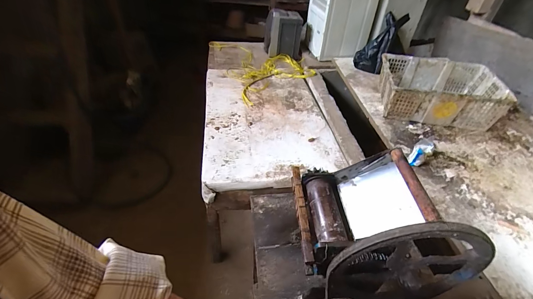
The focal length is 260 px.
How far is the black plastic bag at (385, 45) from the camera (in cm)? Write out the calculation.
Edge pixels: (409, 13), (363, 71)
True size: about 41.0 cm
Apparent size = sqrt((409 - 363)^2 + (71 - 13)^2) = 74 px
Depth = focal length * true size / apparent size = 260 * 41.0 / 74 = 144.1 cm
